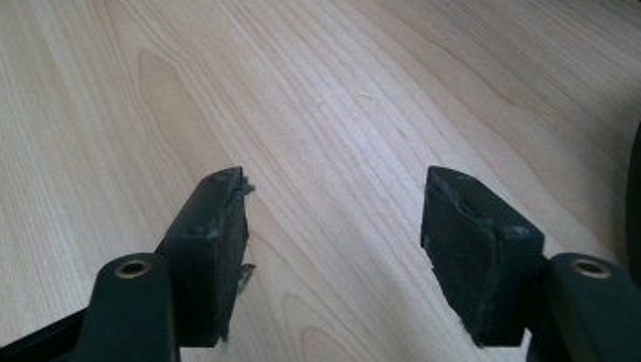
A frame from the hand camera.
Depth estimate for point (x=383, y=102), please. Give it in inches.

7.3 inches

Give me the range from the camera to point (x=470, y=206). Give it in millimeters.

81 millimeters

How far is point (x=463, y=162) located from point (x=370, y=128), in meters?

0.043 meters

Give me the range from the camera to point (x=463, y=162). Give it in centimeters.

17.1 centimeters

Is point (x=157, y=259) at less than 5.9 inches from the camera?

Yep

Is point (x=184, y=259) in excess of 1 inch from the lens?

Yep

